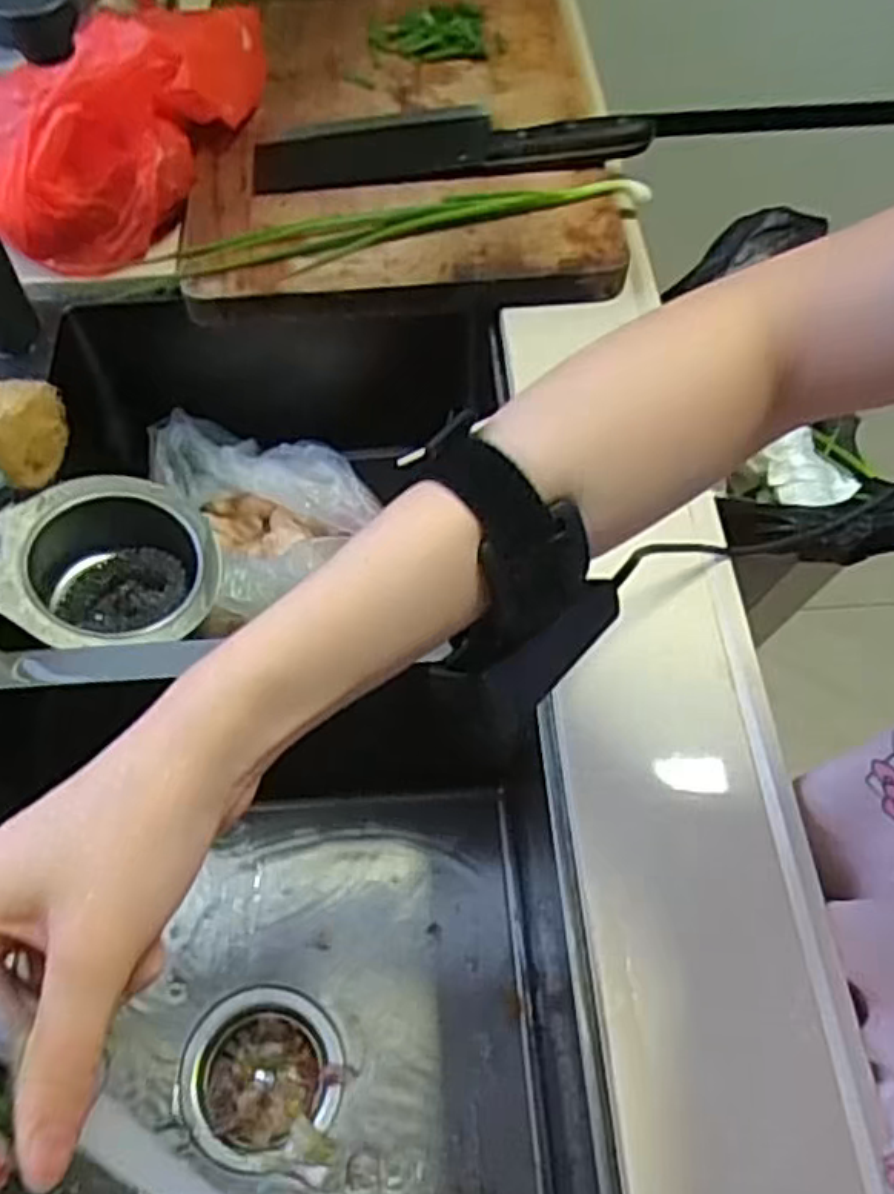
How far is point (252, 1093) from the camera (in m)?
0.60
